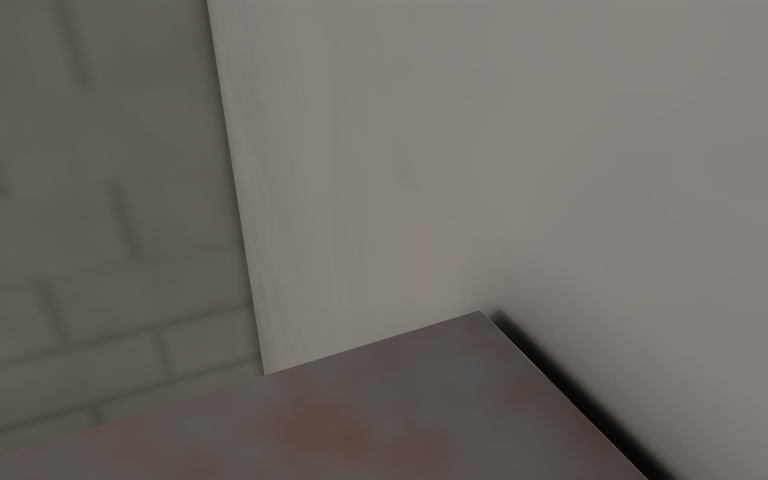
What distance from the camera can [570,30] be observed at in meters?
0.163

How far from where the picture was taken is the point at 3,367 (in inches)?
45.12

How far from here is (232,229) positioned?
122.5cm

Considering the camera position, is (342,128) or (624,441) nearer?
(624,441)

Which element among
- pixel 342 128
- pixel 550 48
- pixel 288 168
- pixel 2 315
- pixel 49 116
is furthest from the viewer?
pixel 2 315

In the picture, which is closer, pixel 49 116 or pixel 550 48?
pixel 550 48

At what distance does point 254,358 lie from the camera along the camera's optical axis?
4.755ft

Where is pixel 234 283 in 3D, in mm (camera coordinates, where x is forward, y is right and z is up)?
(1301, -398, -116)

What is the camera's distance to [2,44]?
87.2 cm

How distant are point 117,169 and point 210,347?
0.559 m

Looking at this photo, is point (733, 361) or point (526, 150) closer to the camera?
point (733, 361)

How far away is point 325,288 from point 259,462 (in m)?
0.394

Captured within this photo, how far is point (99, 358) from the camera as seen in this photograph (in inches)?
48.76

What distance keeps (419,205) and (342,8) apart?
15.6 centimetres

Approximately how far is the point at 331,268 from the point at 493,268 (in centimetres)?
29.6

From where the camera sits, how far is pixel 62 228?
3.469ft

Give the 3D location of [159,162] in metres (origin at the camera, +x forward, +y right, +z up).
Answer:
(1.077, -0.495, 0.171)

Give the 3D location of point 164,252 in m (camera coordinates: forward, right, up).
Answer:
(1.179, -0.530, -0.030)

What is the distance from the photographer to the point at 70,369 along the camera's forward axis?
48.00 inches

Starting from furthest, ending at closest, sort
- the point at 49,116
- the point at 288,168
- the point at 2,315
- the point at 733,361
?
the point at 2,315, the point at 49,116, the point at 288,168, the point at 733,361

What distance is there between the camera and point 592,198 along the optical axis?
0.169 meters

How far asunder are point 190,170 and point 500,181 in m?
1.034

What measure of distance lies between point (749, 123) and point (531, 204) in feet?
0.283
